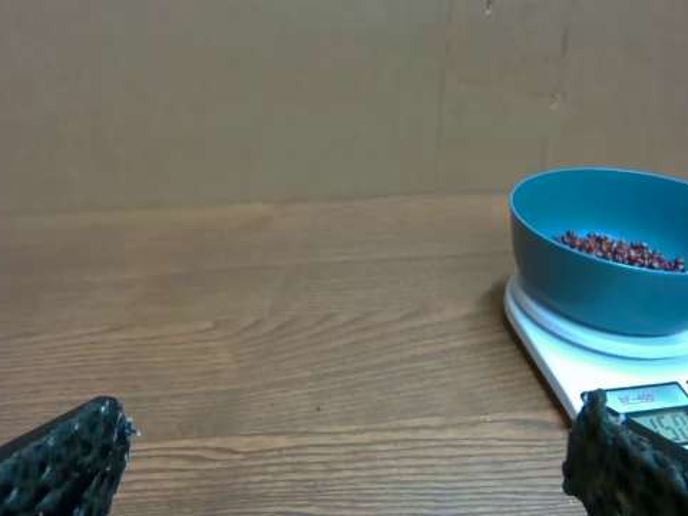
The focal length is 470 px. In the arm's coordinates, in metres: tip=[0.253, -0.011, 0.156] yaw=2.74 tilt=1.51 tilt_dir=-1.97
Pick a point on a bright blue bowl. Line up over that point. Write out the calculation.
Bright blue bowl: pixel (638, 207)
Spot straight below the gripper: below the picture
Error right in the picture: about 0.238 m
Error up in the picture: about 0.297 m
Picture right, in the arm's axes = (cos(yaw), sin(yaw)) = (cos(2.74), sin(2.74)) = (-0.920, 0.391)
Picture up, in the arm's axes = (-sin(yaw), cos(yaw)) = (-0.391, -0.920)
Move = error right * picture right + error up * picture up = 0.238 * (-0.920, 0.391) + 0.297 * (-0.391, -0.920) = (-0.335, -0.180) m
New position = tip + move = (0.253, -0.011) + (-0.335, -0.180) = (-0.082, -0.191) m
Length of the move = sqrt((-0.335)^2 + (-0.180)^2) = 0.380 m
Lined up before moving (within 0.02 m)? 0.380 >= 0.02, so no
